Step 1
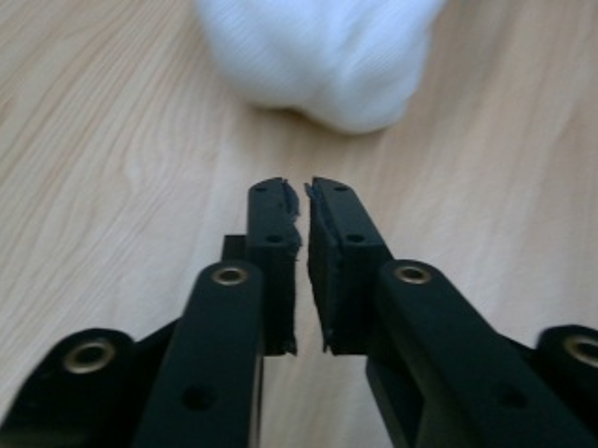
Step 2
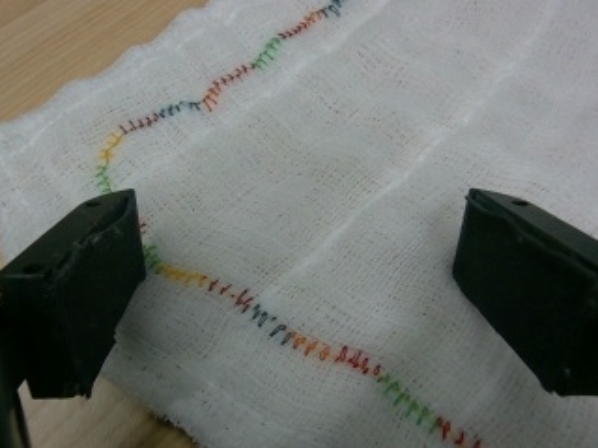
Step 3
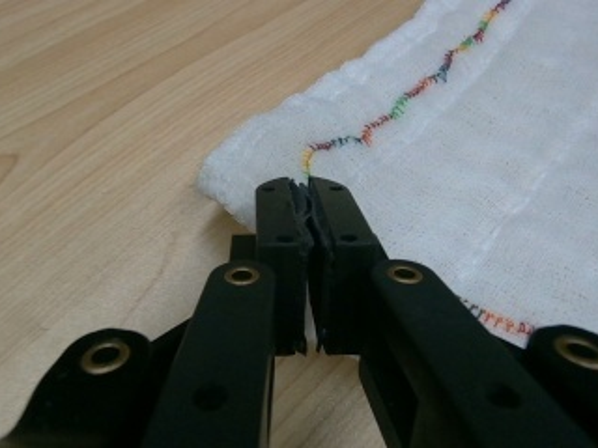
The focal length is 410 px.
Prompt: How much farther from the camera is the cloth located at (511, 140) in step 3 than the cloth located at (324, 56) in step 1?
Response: 0.030m

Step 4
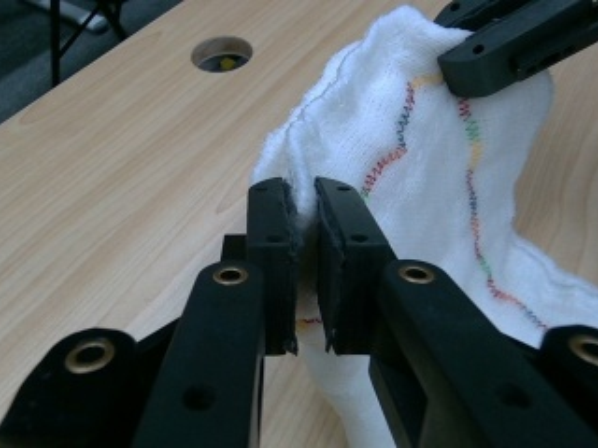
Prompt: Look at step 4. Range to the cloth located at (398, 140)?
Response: approximately 0.128m

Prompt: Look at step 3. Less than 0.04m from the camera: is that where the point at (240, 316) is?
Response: no

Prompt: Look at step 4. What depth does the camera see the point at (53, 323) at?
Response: approximately 0.195m

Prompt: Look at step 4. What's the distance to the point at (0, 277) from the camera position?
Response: approximately 0.209m

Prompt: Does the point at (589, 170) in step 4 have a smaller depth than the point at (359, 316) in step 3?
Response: no

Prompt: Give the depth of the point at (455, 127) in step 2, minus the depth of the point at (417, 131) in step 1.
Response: -0.046m

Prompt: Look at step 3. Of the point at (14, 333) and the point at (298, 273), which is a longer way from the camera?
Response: the point at (14, 333)

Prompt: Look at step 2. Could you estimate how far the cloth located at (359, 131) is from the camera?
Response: approximately 0.121m

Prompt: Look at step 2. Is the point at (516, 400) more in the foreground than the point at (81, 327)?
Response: no

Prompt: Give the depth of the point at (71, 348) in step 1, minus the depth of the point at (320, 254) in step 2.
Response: -0.043m

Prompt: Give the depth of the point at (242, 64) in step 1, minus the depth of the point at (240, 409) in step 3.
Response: 0.094m

